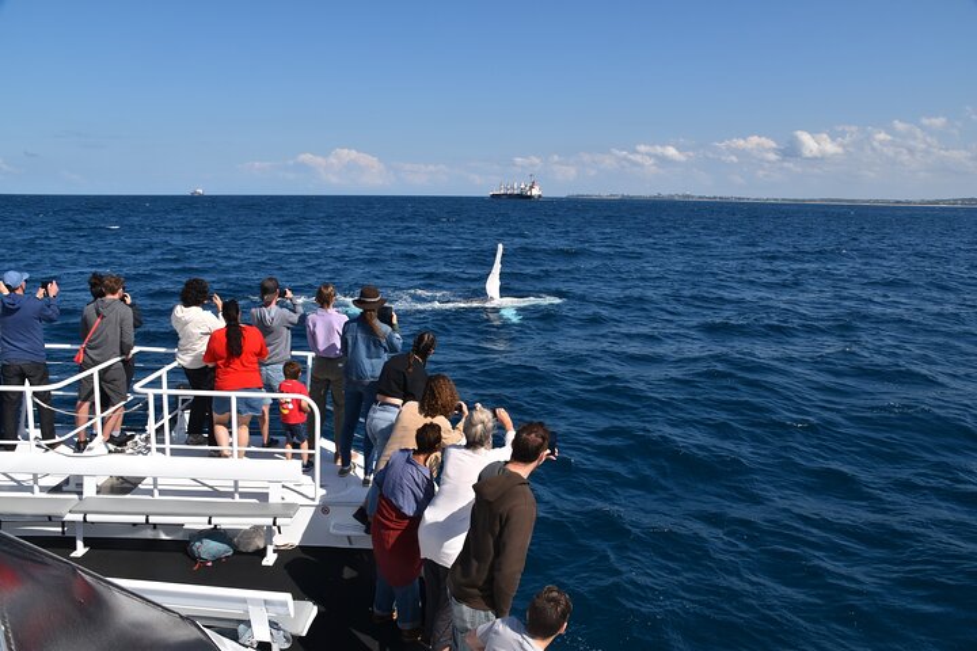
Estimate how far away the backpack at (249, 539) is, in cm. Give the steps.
Edge pixels: (232, 540), (265, 540)
True span ≈ 31.5 cm
Span in pixels = 265 - 232 = 33 px
Focal length ≈ 730 px
Depth = focal length · true span / span in pixels = 730 · 31.5 / 33 = 696.8 cm
